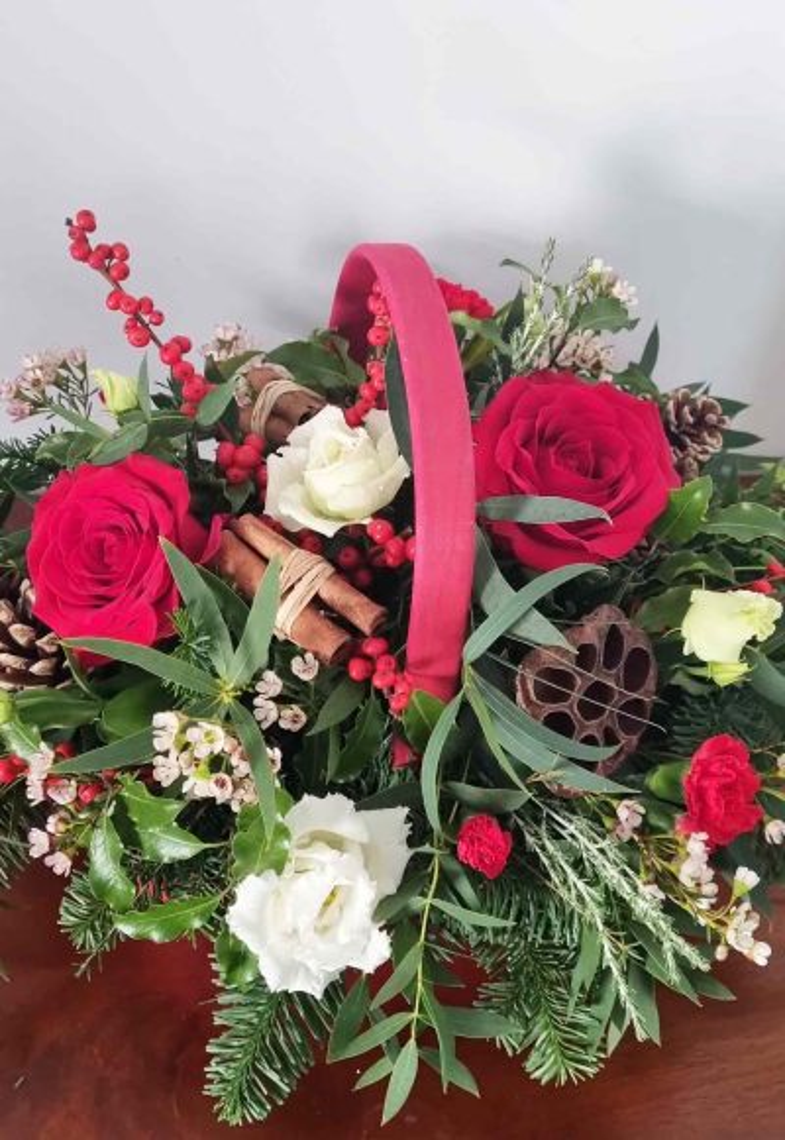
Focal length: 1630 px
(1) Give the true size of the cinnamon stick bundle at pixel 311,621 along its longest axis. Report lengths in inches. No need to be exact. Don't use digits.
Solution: Three inches
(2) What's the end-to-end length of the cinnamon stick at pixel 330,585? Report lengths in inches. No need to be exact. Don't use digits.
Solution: Three inches
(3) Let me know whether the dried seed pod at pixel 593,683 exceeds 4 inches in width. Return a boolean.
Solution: False
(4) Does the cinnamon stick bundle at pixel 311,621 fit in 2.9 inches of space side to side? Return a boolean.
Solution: True
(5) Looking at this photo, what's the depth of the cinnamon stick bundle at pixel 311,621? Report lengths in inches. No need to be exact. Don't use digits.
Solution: Twenty-eight inches
